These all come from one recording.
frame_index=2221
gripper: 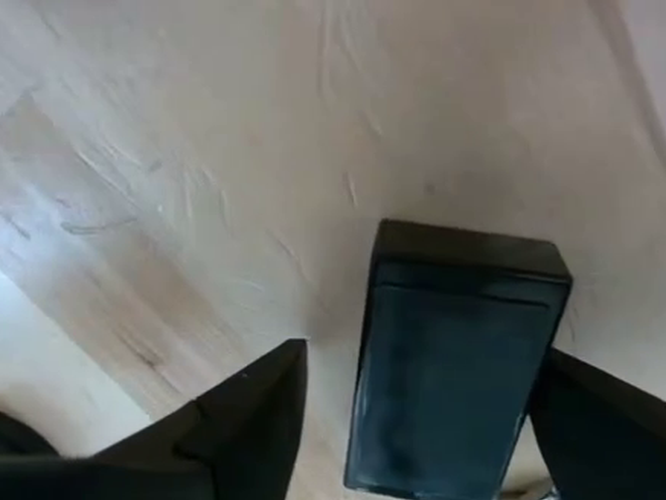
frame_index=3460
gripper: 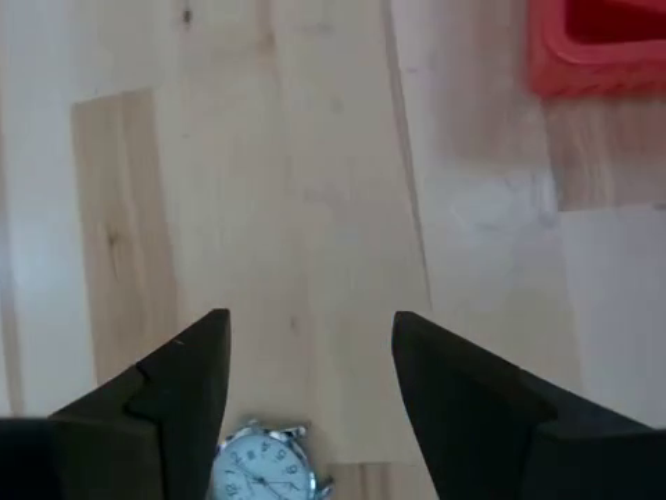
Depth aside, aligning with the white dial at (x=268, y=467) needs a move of one centimetre to the left and seven centimetres down.
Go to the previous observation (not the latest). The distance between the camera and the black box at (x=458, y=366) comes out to nine centimetres.
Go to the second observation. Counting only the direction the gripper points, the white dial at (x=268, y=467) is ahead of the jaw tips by three centimetres.
